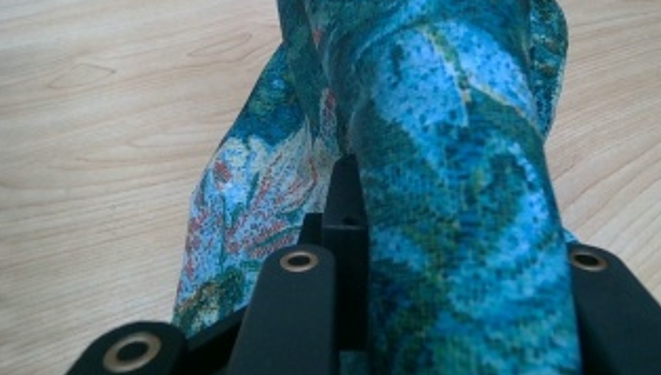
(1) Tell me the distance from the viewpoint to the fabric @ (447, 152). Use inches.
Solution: 2.6
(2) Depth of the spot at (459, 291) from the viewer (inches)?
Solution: 2.4
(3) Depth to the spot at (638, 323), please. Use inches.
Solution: 2.4
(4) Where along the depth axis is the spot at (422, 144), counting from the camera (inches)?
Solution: 2.7
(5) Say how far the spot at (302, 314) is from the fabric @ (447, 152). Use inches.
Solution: 1.2
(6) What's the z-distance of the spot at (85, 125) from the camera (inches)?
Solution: 8.7
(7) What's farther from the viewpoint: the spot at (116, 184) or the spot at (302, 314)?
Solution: spot at (116, 184)
